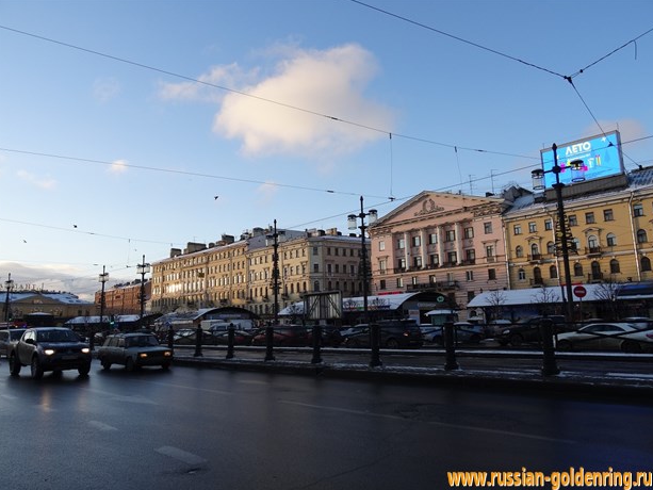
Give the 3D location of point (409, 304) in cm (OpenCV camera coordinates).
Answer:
(953, 679, 5997)

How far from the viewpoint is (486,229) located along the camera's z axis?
75651 mm

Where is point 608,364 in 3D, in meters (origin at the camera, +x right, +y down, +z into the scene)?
(8.26, 3.51, 15.31)

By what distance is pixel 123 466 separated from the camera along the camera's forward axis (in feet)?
19.8

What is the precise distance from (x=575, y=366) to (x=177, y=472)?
40.7ft

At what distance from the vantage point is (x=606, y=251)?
205ft

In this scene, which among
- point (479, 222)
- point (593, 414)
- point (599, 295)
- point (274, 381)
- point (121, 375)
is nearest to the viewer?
point (593, 414)

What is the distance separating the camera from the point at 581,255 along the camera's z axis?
65.1 m

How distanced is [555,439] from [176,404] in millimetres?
7321

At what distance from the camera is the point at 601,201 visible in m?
62.8

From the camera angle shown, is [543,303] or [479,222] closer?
[543,303]

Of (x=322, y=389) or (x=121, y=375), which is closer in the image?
(x=322, y=389)

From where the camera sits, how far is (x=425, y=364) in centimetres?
1697

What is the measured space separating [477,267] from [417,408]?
6975cm

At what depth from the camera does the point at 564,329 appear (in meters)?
16.2

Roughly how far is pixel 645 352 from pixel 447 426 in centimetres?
1438

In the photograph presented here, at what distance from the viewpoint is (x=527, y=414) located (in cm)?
841

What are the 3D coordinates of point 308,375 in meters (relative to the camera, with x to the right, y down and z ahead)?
(-0.57, 4.10, 16.43)

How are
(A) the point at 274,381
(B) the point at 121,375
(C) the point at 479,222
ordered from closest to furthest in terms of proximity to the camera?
(A) the point at 274,381, (B) the point at 121,375, (C) the point at 479,222

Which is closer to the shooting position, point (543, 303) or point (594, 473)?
point (594, 473)

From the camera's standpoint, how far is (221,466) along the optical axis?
587cm

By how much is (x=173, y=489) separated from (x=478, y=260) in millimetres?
74639

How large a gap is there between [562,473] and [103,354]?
19537mm
